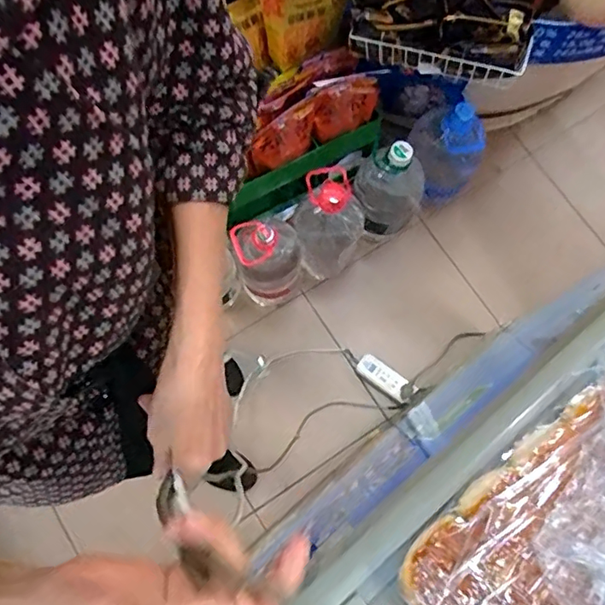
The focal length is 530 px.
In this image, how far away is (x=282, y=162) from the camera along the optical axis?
1129 mm

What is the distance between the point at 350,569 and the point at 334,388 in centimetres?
85.1

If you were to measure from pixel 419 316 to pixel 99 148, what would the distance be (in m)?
1.292

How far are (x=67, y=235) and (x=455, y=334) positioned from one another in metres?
1.301

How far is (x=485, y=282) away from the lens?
4.824ft

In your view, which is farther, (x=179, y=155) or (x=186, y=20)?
(x=179, y=155)

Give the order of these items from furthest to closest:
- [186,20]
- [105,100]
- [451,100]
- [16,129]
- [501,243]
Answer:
[501,243], [451,100], [186,20], [105,100], [16,129]

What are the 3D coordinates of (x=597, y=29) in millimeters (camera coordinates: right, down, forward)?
(565, -523, 1006)

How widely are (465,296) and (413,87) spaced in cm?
57.1

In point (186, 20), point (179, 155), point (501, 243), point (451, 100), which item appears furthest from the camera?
point (501, 243)

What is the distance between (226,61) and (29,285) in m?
0.212

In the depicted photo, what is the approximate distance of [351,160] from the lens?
1.344 m

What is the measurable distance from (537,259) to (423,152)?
0.440m

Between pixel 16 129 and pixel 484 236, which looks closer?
pixel 16 129

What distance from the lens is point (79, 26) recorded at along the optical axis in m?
0.213

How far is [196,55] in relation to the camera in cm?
36.0

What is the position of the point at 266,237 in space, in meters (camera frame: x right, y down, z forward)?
(-0.077, -0.140, 1.147)

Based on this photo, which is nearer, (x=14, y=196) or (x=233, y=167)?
(x=14, y=196)

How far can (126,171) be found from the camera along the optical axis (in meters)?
0.266

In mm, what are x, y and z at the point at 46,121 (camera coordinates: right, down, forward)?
(-102, -72, 215)

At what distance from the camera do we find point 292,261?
1246 millimetres

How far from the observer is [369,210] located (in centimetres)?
138.9

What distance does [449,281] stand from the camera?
1.490 metres
